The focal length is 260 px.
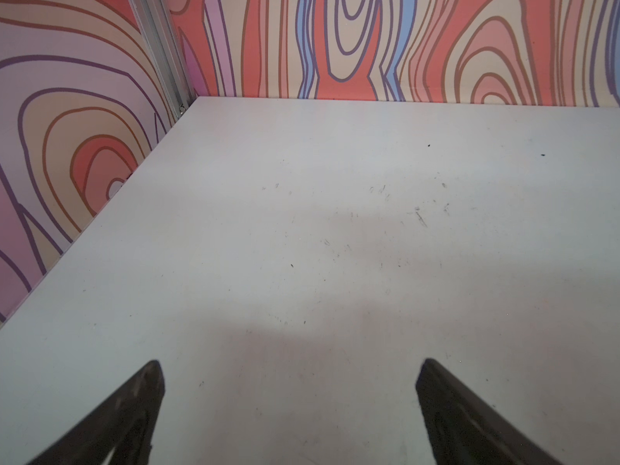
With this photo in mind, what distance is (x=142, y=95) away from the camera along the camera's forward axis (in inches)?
14.18

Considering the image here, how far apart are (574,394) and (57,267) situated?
370 millimetres

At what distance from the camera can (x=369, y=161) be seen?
11.44 inches

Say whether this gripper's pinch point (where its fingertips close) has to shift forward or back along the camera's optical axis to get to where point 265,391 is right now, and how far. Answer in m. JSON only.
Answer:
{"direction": "forward", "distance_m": 0.061}

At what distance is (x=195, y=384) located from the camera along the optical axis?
157 mm

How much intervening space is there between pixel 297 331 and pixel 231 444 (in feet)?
0.222

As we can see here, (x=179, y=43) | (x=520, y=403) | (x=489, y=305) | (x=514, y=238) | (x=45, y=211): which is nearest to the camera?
(x=520, y=403)

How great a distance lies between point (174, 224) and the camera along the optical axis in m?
0.236

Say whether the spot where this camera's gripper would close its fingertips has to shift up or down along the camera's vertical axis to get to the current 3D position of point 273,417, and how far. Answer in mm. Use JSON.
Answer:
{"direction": "down", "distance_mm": 49}

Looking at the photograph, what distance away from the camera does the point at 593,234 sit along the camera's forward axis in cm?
22.5

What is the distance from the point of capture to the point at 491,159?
0.289 metres

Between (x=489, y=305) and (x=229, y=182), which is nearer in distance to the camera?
(x=489, y=305)

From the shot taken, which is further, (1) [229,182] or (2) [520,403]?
(1) [229,182]

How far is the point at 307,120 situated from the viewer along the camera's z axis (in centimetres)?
34.8

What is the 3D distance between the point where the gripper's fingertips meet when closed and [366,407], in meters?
0.082

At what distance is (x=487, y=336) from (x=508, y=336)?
0.013 metres

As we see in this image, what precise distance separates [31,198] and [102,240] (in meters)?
0.096

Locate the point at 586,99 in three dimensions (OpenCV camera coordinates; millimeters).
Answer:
(372, -170, 379)

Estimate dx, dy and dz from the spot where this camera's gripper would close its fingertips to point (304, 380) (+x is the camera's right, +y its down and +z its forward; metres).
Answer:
(0.004, 0.034, 0.065)

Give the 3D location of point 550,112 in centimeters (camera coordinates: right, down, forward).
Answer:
(29.8, -14.1, 34.6)

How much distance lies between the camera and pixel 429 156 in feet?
0.963

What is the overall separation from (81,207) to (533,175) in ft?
1.614

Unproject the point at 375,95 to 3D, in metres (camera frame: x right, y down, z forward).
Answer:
(0.099, -0.198, 0.407)

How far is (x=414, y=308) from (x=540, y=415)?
7.7 cm

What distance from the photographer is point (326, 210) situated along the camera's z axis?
246 millimetres

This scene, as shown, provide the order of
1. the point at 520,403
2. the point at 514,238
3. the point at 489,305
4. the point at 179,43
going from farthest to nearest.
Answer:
the point at 179,43
the point at 514,238
the point at 489,305
the point at 520,403

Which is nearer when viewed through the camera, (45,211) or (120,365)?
(120,365)
